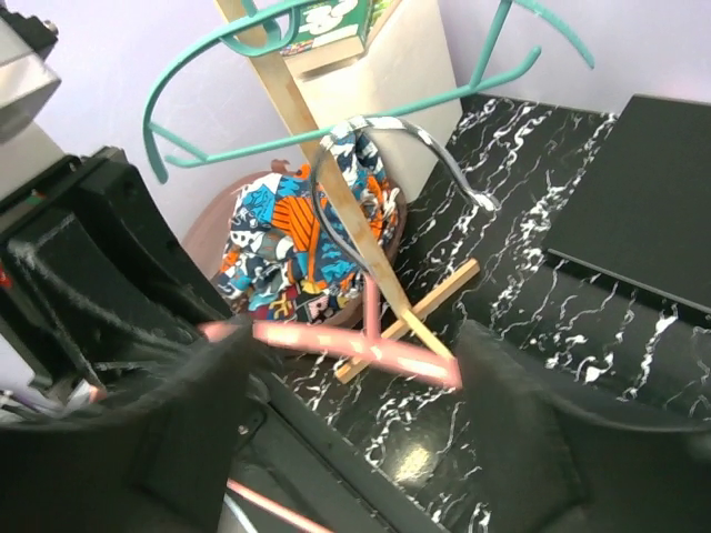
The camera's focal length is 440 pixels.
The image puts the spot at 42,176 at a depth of 6.4 inches.
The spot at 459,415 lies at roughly 22.0 inches from the camera.
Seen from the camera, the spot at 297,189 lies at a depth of 26.0 inches.
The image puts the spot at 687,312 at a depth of 20.7 inches.
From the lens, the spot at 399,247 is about 29.7 inches away.
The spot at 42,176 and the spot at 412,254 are 23.9 inches apart.
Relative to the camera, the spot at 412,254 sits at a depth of 28.9 inches.
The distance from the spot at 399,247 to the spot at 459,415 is 12.1 inches.
